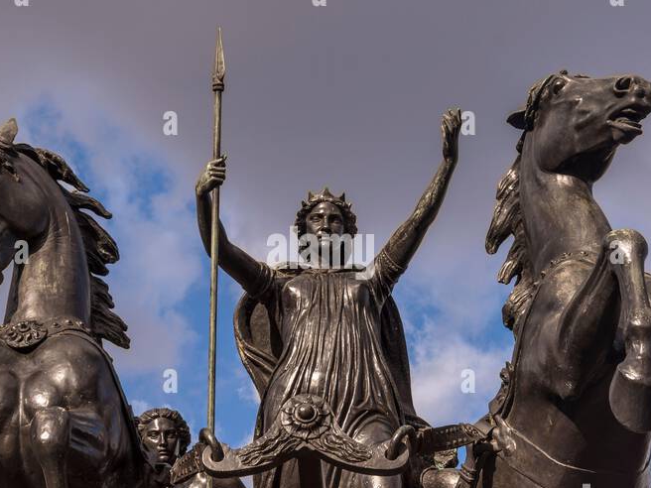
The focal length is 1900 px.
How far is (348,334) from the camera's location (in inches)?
468

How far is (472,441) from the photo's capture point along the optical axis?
9961mm

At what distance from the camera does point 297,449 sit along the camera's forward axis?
9419 millimetres

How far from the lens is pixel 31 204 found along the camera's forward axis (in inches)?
391

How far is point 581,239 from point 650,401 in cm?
144

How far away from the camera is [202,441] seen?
31.2 feet

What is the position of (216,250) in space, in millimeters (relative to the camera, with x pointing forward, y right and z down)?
(11674, -666, 40)

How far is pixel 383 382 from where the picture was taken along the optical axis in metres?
11.8

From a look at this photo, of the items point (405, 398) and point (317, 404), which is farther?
point (405, 398)

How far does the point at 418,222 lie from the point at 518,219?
127 cm

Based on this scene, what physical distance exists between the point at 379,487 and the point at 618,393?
257cm

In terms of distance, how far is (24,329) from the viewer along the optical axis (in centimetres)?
967

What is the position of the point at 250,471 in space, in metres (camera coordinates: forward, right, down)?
(9.42, -0.37, 1.13)

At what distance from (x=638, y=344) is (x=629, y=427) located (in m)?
0.45

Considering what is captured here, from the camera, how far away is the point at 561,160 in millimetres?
10372

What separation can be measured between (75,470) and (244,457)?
83 cm

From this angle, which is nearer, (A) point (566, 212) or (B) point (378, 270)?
(A) point (566, 212)

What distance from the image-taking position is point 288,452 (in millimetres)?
9403

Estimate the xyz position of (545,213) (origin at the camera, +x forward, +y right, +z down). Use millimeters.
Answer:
(10301, 1188, -163)

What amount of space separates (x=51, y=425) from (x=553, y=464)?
2609 mm

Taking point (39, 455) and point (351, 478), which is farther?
point (351, 478)
